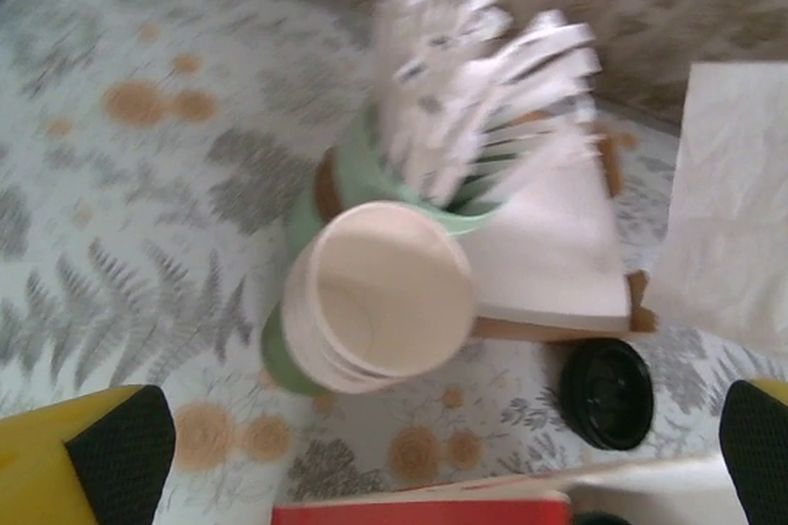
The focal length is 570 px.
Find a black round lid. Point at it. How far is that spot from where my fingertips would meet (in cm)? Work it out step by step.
Where the fingertips would meet: pixel (445, 409), depth: about 9.4 cm
Black round lid: pixel (605, 389), depth: about 48.8 cm
Forward = object depth - fingertip depth = 48.8 - 9.4 = 39.4 cm
Right of the fingertips: about 14.7 cm
Down from the fingertips: about 12.8 cm
Total distance = sqrt(forward^2 + right^2 + down^2) = sqrt(39.4^2 + 14.7^2 + 12.8^2) = 44.0 cm
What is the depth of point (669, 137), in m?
0.751
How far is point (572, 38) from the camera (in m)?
0.331
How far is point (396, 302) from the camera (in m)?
0.348
